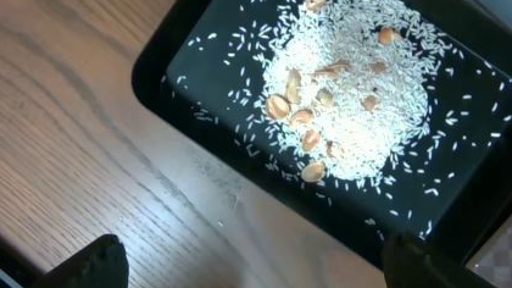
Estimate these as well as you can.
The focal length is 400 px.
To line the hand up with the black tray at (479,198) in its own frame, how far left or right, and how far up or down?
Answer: 6.8 in to the right, then 4.5 in down
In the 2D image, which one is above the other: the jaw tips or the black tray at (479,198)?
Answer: the black tray at (479,198)
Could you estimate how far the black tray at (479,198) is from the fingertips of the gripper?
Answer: 10.5 in
